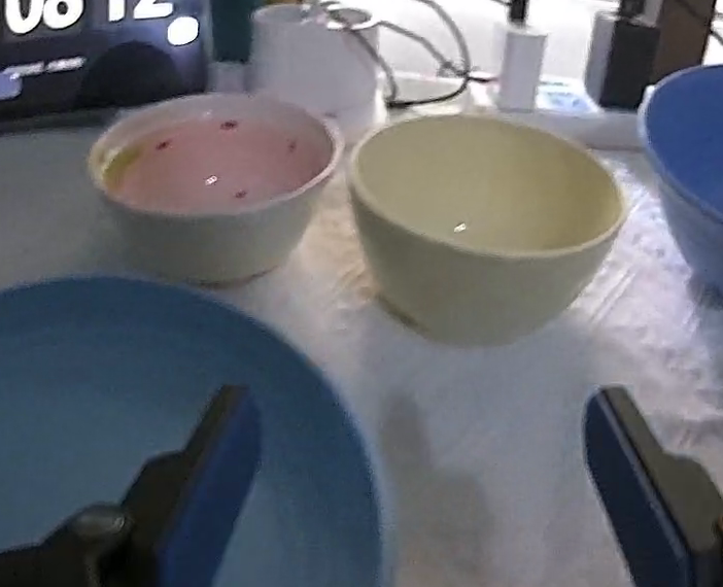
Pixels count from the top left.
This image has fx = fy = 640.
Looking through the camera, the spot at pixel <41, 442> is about 8 in away.
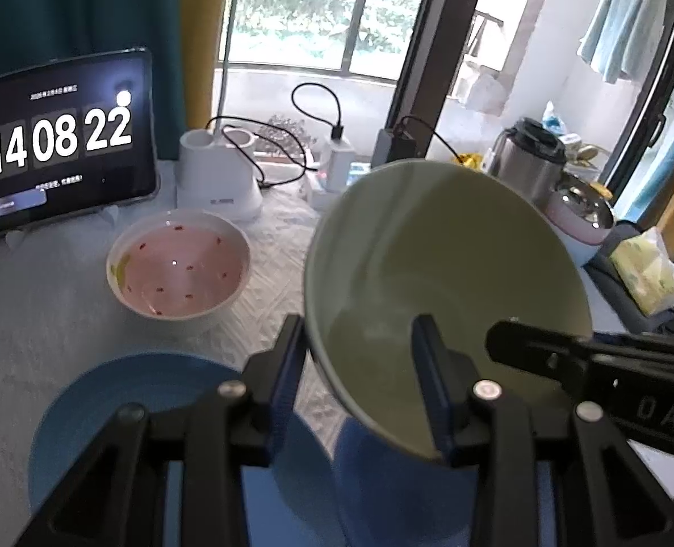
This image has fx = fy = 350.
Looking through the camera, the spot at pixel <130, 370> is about 8 in away.
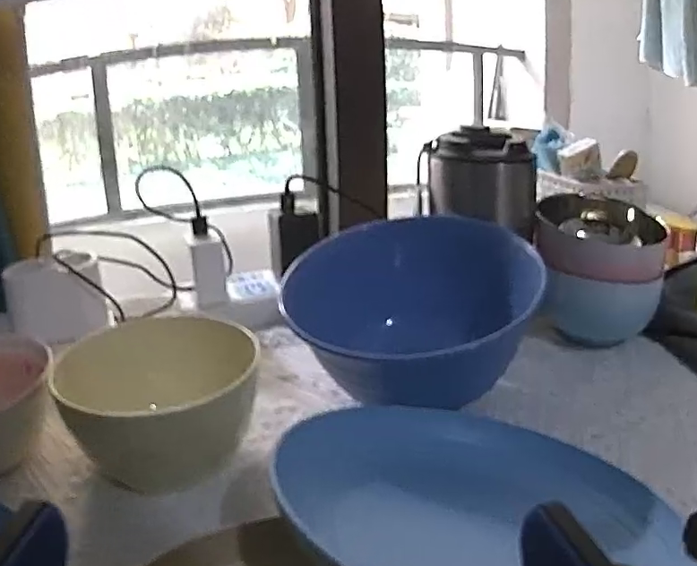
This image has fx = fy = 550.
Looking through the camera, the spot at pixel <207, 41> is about 73 in away.
